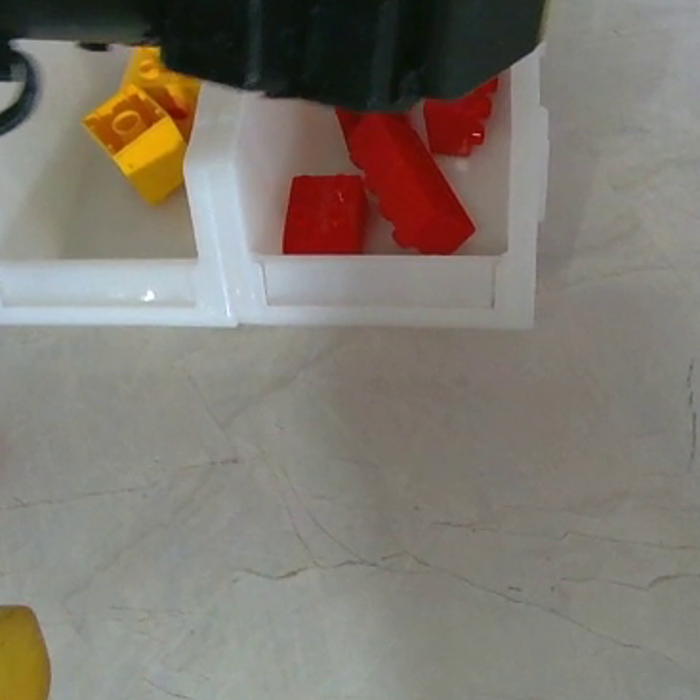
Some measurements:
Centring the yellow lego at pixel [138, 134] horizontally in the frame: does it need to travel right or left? Right
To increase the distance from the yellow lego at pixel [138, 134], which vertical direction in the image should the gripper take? Down
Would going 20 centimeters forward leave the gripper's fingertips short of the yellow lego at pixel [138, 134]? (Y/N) Y
